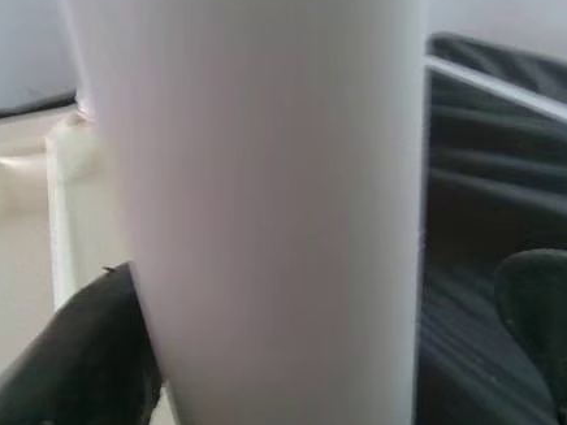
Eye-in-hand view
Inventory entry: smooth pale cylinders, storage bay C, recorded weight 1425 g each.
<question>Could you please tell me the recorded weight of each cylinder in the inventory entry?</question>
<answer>The recorded weight is 1425 g each.</answer>
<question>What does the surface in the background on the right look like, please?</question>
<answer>Black, with creases or folds</answer>
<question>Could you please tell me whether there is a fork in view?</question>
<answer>No, there isn't.</answer>
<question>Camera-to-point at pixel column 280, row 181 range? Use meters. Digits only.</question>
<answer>0.055</answer>
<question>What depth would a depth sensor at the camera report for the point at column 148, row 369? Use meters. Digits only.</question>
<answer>0.072</answer>
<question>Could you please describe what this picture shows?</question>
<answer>A blurry, pale grey or white object with a smooth surface fills the middle of the view, with dark gripper fingers at the lower sides, a cream-coloured structure on the left and a creased black surface on the right.</answer>
